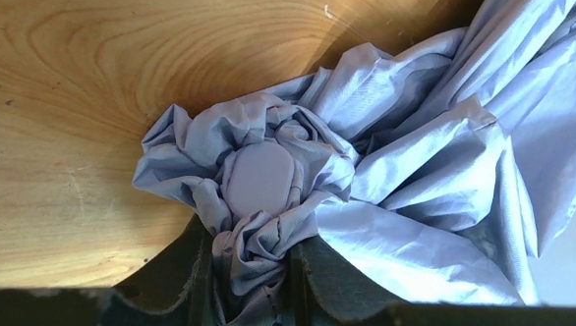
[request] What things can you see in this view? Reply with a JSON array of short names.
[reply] ["crumpled lavender sheet-like material", "smooth rounded lavender piece", "wooden surface", "dark gripper fingers"]
[request] If I'm looking through this camera, how far away is the point at (377, 212)?
[reply] 14.1 centimeters
[request] For this image, determine the depth of the point at (364, 45).
[reply] 14.1 centimeters
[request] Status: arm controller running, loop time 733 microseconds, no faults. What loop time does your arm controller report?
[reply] 733 microseconds
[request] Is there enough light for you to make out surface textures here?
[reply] Yes, there is.
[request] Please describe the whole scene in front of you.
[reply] A bunched-up, wrinkled lavender sheet lies over a wooden surface with visible grain, spreading out toward the right. A smooth rounded lavender piece sits among the folds, and my dark gripper fingers are at the bottom of the view. Bright light falls on the right side.
[request] Which object lies further away from the lens, the point at (364, 199) or the round cap at (259, 178)?
[reply] The point at (364, 199)
